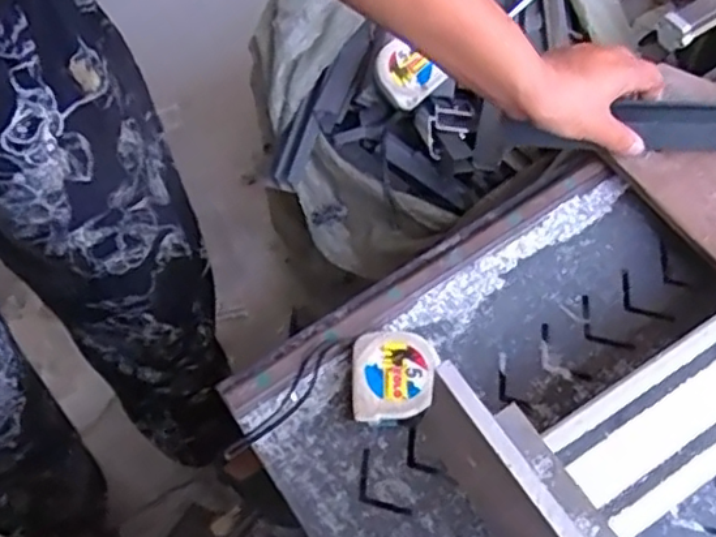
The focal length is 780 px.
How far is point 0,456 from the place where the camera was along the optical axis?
82.4 centimetres

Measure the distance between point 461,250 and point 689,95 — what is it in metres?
0.238

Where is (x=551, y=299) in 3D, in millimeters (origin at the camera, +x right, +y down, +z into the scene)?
(156, 25, 630)

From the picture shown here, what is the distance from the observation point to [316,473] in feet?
1.883

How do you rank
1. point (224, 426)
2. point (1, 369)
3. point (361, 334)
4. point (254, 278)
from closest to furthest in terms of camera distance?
point (361, 334) → point (1, 369) → point (224, 426) → point (254, 278)

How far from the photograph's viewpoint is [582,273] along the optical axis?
63.9 cm

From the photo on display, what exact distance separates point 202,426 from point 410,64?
682mm

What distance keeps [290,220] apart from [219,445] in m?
0.427

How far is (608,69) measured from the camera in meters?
0.576

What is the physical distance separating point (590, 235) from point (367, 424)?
0.808 ft

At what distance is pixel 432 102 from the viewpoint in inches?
31.68

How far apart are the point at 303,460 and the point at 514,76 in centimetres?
31.3

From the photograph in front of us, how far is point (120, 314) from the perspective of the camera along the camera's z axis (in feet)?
2.656

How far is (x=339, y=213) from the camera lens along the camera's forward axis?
0.855 metres

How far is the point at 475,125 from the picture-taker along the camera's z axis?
811 millimetres

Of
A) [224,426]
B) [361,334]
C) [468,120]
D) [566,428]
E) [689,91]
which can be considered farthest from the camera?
[224,426]

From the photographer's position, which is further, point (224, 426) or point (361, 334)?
point (224, 426)

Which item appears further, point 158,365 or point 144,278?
point 158,365

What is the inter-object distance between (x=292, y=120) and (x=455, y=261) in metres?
0.285

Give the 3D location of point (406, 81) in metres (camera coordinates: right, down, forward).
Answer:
(0.049, -0.189, 0.791)

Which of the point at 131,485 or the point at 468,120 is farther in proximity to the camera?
the point at 131,485

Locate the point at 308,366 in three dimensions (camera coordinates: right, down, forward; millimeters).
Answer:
(-37, 74, 594)

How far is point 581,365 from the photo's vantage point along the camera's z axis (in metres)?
0.600
